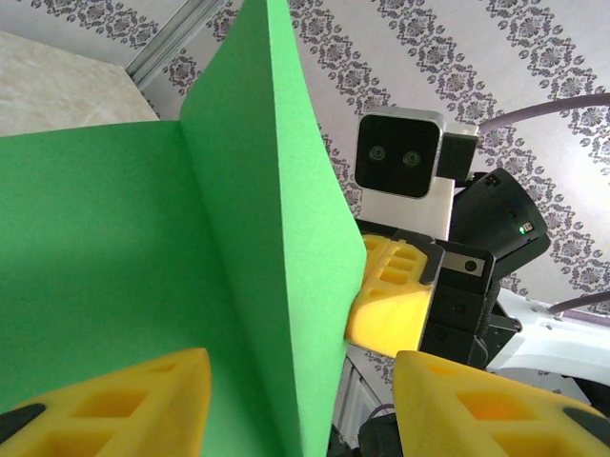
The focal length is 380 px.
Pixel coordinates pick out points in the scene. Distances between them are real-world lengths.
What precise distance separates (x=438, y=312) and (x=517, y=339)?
0.508 feet

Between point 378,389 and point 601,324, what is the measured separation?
0.525 m

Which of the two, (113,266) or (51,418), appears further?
(113,266)

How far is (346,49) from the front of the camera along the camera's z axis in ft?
2.259

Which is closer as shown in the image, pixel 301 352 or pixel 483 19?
pixel 301 352

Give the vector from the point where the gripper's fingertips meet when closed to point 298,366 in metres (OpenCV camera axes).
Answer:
(-0.001, 0.007, 0.021)

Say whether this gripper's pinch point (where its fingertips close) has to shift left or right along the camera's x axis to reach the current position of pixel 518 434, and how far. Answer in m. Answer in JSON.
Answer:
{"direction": "right", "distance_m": 0.034}

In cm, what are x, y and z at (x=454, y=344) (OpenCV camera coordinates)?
(8.1, 5.8, 19.4)

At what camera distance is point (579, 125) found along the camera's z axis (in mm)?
617

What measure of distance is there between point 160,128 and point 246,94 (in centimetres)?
4.7

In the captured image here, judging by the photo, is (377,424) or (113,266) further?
(377,424)

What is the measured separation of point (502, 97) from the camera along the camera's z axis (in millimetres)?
635

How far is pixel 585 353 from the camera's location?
32.7 centimetres

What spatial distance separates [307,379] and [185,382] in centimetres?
5.2

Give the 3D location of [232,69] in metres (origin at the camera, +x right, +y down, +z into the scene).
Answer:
(-0.017, -0.043, 0.098)

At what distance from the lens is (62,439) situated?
6.0cm

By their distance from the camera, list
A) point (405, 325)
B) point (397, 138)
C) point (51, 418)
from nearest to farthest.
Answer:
point (51, 418) < point (405, 325) < point (397, 138)

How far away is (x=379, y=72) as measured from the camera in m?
0.680

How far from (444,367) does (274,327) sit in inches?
2.02

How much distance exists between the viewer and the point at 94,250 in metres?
0.113

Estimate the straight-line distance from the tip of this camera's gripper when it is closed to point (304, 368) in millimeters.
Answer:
25

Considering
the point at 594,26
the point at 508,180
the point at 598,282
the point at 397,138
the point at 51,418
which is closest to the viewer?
the point at 51,418

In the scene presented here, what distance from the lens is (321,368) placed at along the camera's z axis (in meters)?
0.124

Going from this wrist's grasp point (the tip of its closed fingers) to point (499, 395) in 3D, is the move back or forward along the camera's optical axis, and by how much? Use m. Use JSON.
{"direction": "back", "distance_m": 0.022}

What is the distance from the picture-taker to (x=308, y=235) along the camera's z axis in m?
0.107

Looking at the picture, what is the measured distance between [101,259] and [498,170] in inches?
9.79

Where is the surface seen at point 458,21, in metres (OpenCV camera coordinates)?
(0.273, -0.358, 0.631)
